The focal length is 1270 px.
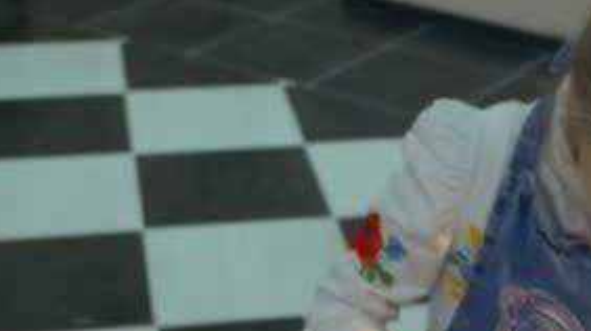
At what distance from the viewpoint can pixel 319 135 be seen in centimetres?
259

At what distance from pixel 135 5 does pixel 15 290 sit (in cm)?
146

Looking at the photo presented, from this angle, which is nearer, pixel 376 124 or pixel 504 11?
pixel 376 124

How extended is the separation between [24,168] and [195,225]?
1.32ft

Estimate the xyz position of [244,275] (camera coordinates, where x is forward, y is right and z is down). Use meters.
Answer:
(2.08, -0.08, 0.18)

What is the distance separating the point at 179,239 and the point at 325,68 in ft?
2.92

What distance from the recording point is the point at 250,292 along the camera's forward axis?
203cm

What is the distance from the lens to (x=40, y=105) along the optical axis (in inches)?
108

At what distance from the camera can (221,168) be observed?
2443 mm

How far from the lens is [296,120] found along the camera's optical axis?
266 centimetres

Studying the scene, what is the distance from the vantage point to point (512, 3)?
122 inches

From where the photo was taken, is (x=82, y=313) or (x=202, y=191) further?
(x=202, y=191)

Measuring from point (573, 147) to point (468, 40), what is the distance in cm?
233

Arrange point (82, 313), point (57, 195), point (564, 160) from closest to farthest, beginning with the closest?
point (564, 160) → point (82, 313) → point (57, 195)

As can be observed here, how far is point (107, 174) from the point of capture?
7.90 ft

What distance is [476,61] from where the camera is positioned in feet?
9.89

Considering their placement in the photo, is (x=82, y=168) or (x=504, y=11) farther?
(x=504, y=11)

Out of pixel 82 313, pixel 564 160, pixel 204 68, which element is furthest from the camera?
pixel 204 68

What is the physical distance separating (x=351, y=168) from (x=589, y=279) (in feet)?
5.14

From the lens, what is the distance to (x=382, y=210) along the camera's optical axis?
92 centimetres

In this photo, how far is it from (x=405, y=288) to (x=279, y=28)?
2.34 m

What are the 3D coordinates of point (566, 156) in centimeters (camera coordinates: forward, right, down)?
(88, 19, -1)

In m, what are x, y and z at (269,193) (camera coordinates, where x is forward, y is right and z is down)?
(2.34, -0.05, 0.05)
